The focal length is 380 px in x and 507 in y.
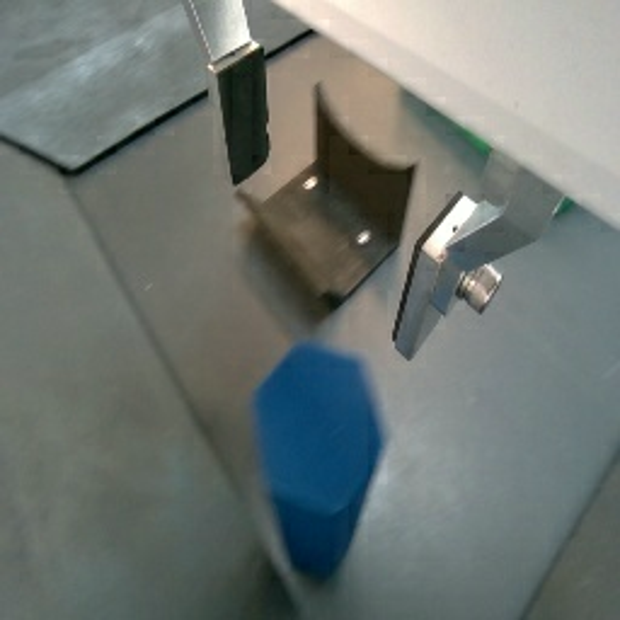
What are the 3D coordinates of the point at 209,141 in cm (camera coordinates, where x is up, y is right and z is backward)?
(14.7, -10.9, -43.8)

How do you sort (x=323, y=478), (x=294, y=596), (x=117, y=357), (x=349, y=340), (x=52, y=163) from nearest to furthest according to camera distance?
(x=323, y=478), (x=294, y=596), (x=117, y=357), (x=349, y=340), (x=52, y=163)

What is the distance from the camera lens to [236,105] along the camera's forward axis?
134 millimetres

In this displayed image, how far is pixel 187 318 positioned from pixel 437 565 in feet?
0.794

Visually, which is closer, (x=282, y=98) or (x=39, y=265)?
(x=39, y=265)

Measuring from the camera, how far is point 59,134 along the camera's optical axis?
40.7 cm

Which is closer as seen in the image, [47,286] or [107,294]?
[47,286]

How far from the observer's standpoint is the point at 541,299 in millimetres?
332

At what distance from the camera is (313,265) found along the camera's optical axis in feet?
1.137

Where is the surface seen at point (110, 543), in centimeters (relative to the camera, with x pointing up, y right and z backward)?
(-9.0, -9.9, -19.3)

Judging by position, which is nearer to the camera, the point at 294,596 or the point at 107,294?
the point at 294,596

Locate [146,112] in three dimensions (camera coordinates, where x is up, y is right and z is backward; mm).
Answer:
(175, -185, -444)

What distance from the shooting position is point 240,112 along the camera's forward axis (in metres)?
0.137

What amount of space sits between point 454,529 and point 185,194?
339mm

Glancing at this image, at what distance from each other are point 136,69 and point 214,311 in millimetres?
263

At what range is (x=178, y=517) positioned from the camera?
0.223 meters

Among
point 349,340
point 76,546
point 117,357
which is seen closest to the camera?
point 76,546

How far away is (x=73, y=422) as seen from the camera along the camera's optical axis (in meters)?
0.225

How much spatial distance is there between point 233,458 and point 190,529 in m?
0.062

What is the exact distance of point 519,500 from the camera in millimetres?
262

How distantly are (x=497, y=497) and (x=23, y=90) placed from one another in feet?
1.734

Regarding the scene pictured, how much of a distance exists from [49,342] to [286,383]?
7.85 inches

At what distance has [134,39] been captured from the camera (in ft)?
1.438
